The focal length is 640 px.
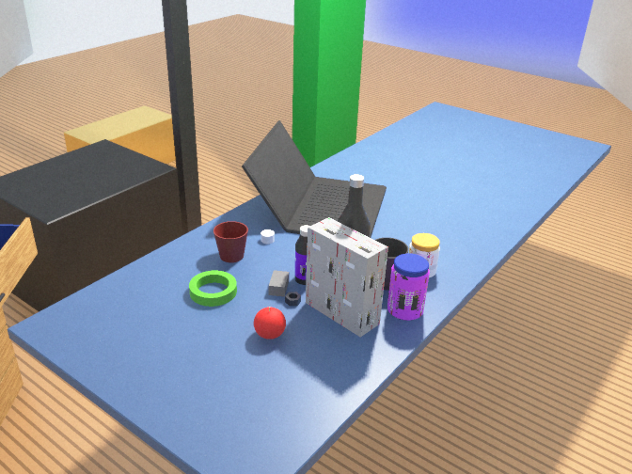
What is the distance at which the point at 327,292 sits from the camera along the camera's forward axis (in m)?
1.399

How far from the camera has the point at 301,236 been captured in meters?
1.482

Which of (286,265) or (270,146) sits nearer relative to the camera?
(286,265)

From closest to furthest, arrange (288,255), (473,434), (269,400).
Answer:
(269,400)
(288,255)
(473,434)

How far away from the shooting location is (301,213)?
180.7 cm

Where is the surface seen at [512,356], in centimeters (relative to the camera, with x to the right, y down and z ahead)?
(74.1, 45.3, 243.6)

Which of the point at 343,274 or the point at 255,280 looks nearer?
the point at 343,274

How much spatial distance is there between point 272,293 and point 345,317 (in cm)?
20.0

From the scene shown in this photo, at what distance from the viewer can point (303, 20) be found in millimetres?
2587

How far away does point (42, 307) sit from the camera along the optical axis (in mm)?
2508

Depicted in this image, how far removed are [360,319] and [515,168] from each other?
1.053 m

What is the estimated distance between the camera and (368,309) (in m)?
1.352

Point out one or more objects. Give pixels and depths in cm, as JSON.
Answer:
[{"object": "block", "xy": [278, 283], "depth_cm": 148.7}, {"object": "jar", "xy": [408, 287], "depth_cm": 137.7}, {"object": "cup", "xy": [233, 245], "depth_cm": 156.8}]

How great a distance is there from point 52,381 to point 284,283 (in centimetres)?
120.6

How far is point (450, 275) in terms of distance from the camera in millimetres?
1591

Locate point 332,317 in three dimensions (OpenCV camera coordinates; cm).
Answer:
(3.6, 17.9, 141.9)

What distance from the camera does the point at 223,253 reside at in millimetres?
1589

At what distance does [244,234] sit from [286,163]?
383mm
